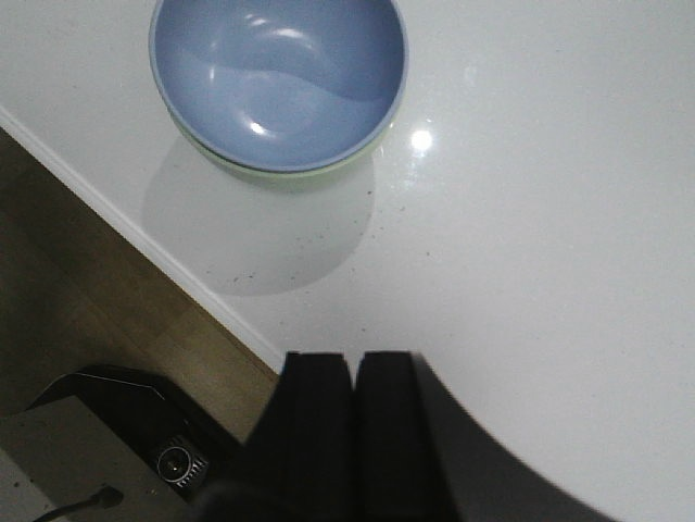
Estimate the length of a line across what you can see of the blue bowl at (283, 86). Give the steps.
Actual size: about 12.7 cm
Opposite edges: (158, 86), (402, 86)
Size in pixels = 402 - 158 = 244 px
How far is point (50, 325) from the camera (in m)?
1.057
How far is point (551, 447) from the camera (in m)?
0.291
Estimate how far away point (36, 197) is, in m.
1.152
